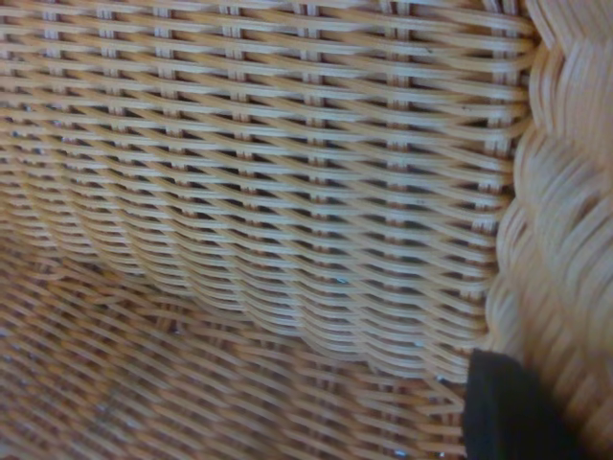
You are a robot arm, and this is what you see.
How far back from the lens is the point at (516, 385)?
A: 19.9 cm
B: 5.3 cm
C: 2.7 cm
D: 10.3 cm
Answer: D
What's the range from the camera to the point at (574, 430)?
A: 41.8 cm
B: 91.5 cm
C: 19.1 cm
D: 8.7 cm
Answer: D
Can you tell how far the point at (510, 374) is from the camera?
A: 3.3 cm
B: 19.6 cm
C: 5.9 cm
D: 10.8 cm
Answer: D
I'd like the distance from the camera to the point at (491, 377).
A: 18.3 cm
B: 10.7 cm
Answer: B
Find the real distance, not the image one, between the point at (491, 377) and the point at (516, 385).
Answer: 0.5 cm
